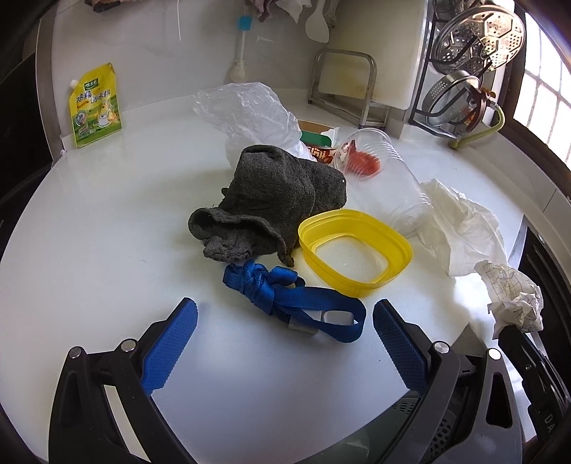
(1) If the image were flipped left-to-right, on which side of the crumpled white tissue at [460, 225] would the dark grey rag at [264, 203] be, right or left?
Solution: right
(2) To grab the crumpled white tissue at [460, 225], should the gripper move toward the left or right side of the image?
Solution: right
